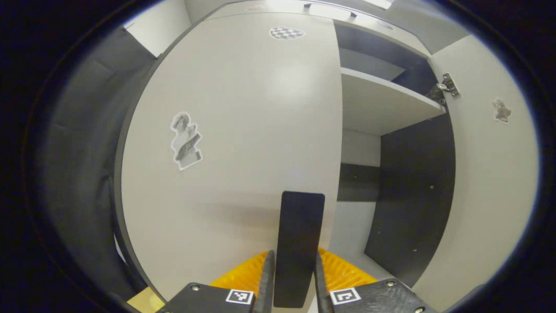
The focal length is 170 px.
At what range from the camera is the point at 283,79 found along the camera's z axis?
0.08 metres

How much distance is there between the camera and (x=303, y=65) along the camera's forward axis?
8.4 cm

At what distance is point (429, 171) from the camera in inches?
4.70

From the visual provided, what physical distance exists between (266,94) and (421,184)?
0.605ft

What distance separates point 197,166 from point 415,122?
217 mm

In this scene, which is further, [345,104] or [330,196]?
[345,104]

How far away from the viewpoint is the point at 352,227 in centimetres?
21.6

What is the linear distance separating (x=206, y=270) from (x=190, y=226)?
0.03 m

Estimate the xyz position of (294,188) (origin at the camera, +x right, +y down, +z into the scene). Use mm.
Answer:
(8, 17, 77)

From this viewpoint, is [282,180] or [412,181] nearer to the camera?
[282,180]

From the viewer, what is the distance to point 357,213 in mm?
217

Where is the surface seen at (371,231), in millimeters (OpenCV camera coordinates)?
(151, 137, 212)

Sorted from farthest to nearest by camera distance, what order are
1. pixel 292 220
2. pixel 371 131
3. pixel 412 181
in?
pixel 371 131 → pixel 412 181 → pixel 292 220

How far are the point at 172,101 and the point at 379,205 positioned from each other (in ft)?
0.92

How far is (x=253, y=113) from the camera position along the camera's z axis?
0.260 feet

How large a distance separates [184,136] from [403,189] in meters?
0.23

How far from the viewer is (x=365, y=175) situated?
220 millimetres

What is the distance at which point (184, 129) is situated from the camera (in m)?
0.08

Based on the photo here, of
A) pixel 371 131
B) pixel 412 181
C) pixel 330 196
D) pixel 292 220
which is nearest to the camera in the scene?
pixel 292 220

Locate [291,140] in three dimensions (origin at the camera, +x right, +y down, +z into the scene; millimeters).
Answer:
(6, -9, 79)

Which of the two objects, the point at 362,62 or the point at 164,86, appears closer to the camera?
the point at 164,86

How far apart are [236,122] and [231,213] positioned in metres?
0.05

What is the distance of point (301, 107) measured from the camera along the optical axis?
8.1cm
